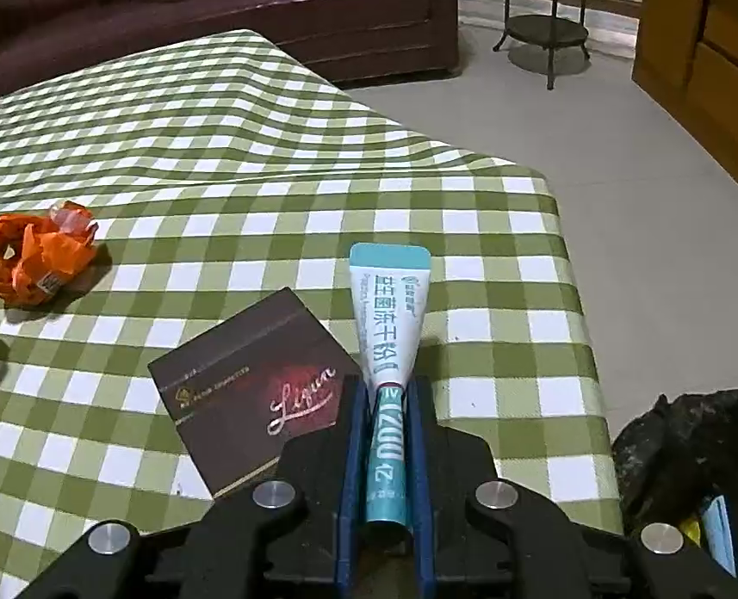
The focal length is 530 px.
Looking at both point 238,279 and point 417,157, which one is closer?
point 238,279

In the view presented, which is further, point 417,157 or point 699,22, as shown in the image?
point 699,22

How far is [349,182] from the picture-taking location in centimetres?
24.2

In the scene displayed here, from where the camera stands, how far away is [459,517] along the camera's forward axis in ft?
0.257

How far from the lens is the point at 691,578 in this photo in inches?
2.23

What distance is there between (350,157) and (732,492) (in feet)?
1.046

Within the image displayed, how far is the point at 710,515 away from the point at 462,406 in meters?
0.231

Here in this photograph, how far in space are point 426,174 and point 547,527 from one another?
0.645 feet

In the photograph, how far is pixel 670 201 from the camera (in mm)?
1097

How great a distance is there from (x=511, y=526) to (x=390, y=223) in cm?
15.9

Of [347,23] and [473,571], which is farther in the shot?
[347,23]

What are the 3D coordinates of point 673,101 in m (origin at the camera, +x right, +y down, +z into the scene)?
(0.898, -0.573, 1.299)

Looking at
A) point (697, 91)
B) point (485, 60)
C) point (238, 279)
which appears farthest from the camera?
point (485, 60)

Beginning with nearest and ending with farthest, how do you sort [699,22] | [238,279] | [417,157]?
[238,279], [417,157], [699,22]

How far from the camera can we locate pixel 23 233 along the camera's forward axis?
0.196 m

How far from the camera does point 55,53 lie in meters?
1.320

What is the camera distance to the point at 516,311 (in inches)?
7.13

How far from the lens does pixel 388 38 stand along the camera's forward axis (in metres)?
1.463

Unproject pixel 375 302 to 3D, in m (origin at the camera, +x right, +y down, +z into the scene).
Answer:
(0.002, 0.001, 0.137)

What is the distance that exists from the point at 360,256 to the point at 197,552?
0.325ft

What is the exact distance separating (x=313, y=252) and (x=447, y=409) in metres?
0.087

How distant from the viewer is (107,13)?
148.1cm

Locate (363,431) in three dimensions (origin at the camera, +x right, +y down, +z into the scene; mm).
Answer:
(-1, 27, 106)
